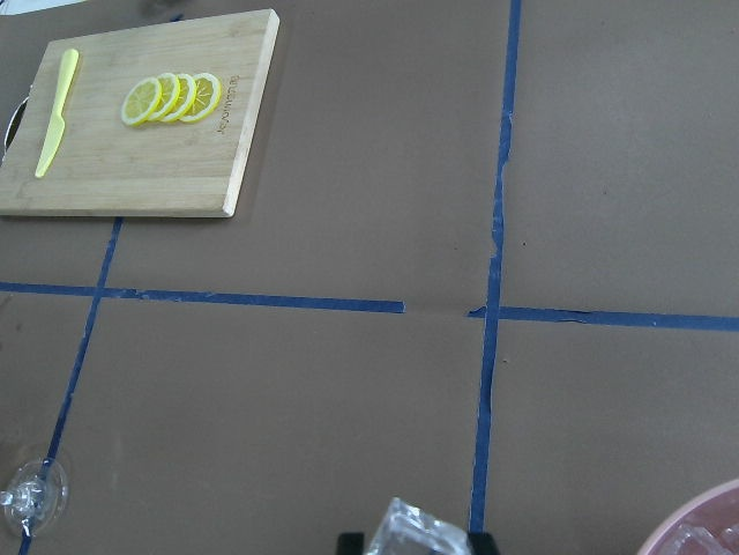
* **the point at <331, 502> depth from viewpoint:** 40.9 cm
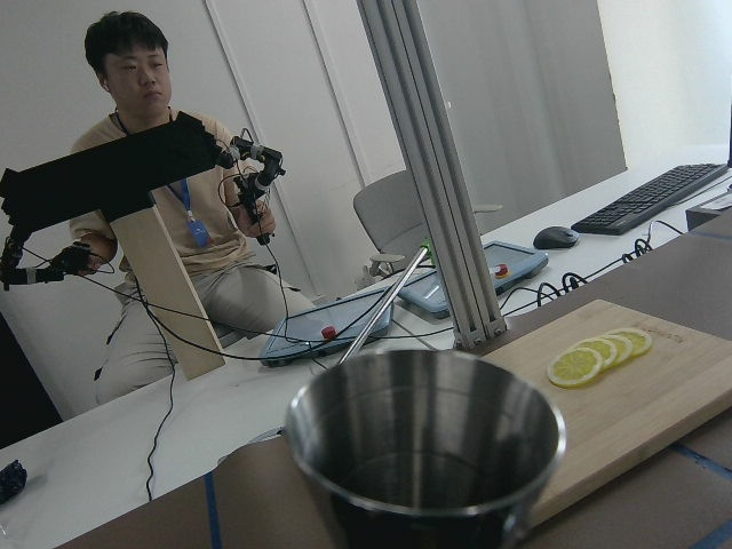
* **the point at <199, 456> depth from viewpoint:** 90.4 cm
